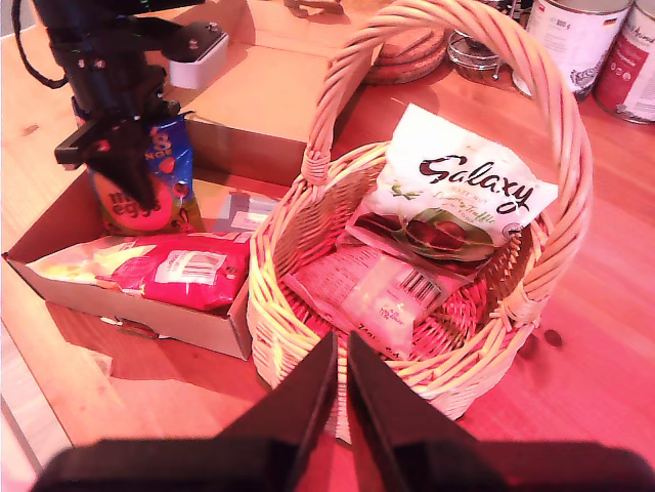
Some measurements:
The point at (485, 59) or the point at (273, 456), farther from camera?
The point at (485, 59) is the more distant one.
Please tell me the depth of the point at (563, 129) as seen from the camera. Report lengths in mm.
Roughly 185 mm from the viewpoint.
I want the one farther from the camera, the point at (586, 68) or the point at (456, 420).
Farther: the point at (586, 68)
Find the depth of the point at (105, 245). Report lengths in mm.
About 393 mm from the camera.
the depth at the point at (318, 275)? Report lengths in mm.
Looks like 367 mm.
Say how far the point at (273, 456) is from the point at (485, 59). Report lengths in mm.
Estimated: 651 mm.
